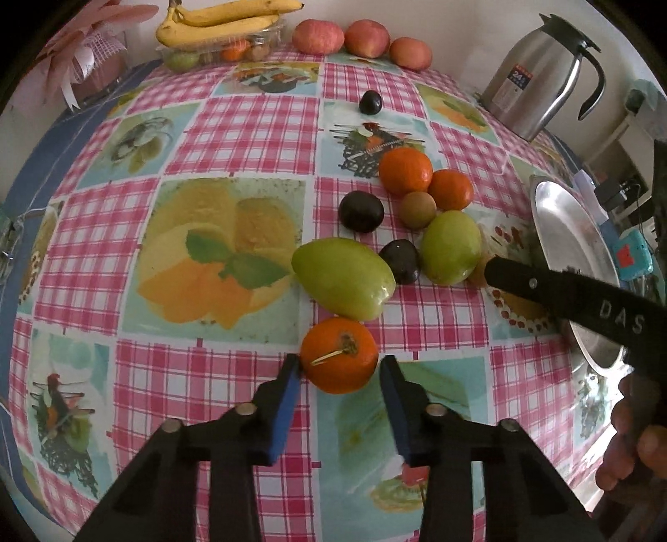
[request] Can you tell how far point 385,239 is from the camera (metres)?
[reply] 0.166 metres
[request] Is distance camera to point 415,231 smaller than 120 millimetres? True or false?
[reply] false
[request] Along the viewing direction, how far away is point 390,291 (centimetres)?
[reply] 12.5 centimetres
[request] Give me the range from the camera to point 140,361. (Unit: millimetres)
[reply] 112 millimetres
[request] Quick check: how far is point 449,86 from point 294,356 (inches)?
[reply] 18.8 inches
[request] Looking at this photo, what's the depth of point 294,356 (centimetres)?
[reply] 11.3 centimetres
